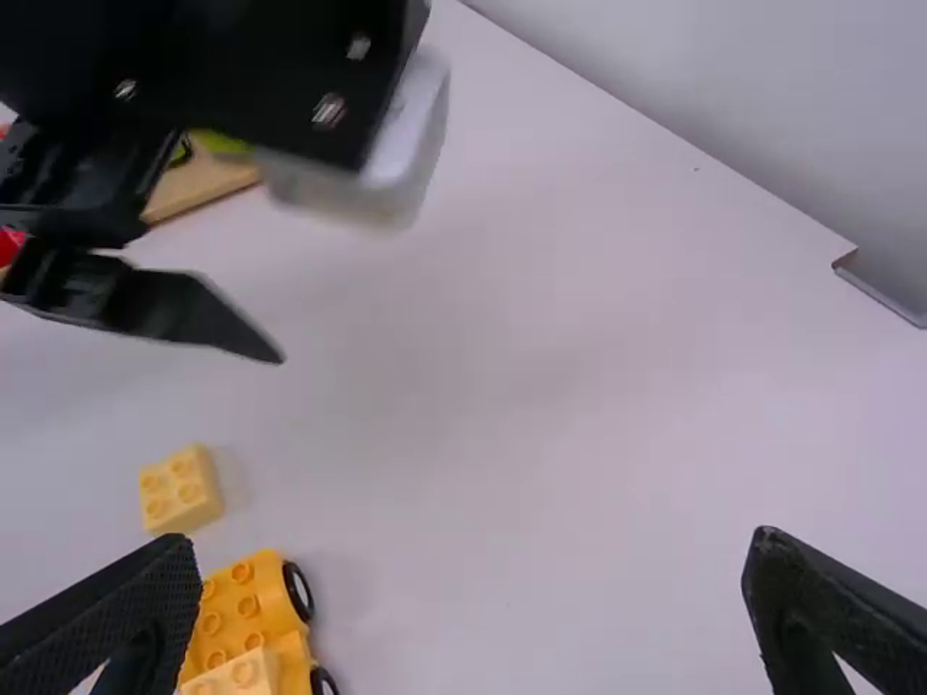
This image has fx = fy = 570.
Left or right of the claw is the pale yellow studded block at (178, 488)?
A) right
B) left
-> B) left
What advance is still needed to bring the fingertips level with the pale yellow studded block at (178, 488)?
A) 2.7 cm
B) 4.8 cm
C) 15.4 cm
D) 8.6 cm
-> C) 15.4 cm
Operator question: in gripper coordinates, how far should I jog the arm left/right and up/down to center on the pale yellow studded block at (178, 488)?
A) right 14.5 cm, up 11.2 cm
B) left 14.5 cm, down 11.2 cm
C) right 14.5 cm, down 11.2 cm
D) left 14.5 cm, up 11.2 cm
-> B) left 14.5 cm, down 11.2 cm
